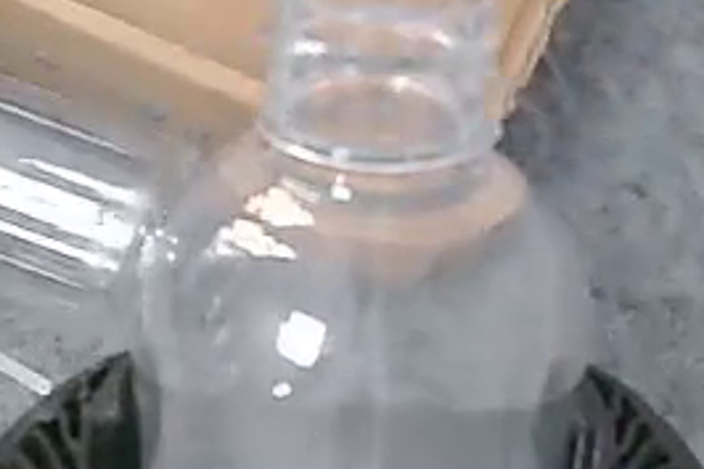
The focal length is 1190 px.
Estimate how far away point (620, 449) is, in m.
0.117
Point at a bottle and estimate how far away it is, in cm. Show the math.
Position in the image: (361, 348)
Opposite edges: (140, 394), (556, 402)
Apparent size = sqrt((556 - 140)**2 + (402 - 394)**2) = 416 px
True size ~ 4.3 cm
Distance = focal length * true size / apparent size = 1190 * 4.3 / 416 = 12.3 cm
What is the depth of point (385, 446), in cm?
11.9
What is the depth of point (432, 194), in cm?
12.3
